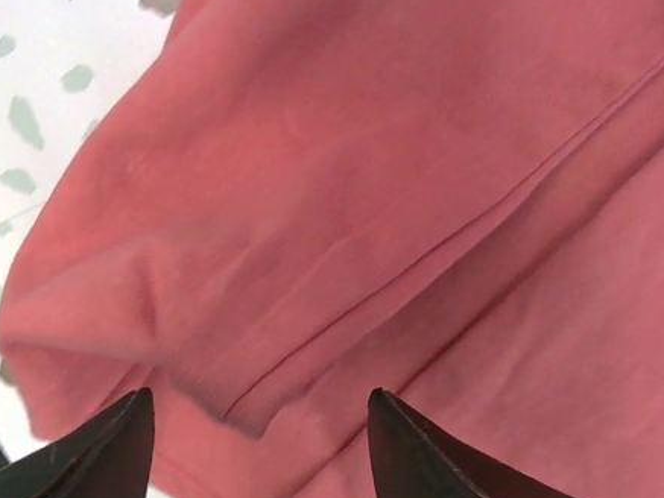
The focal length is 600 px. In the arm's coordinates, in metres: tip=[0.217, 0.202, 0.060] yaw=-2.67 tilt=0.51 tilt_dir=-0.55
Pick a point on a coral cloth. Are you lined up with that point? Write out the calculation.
Coral cloth: pixel (436, 181)
Where the gripper would land: (272, 382)
Offset right in the picture ≈ 0.036 m
Offset up in the picture ≈ 0.048 m
Picture right, in the arm's axes = (cos(yaw), sin(yaw)) = (cos(-2.67), sin(-2.67)) = (-0.891, -0.454)
Picture up, in the arm's axes = (-sin(yaw), cos(yaw)) = (0.454, -0.891)
Move = offset right · picture right + offset up · picture up = 0.036 · (-0.891, -0.454) + 0.048 · (0.454, -0.891) = (-0.010, -0.059) m
Target = tip + move = (0.217, 0.202) + (-0.010, -0.059) = (0.207, 0.143) m
Distance to move = √((-0.010)² + (-0.059)²) = 0.060 m
Lined up (within 0.02 m)? 0.060 ≥ 0.02, so no
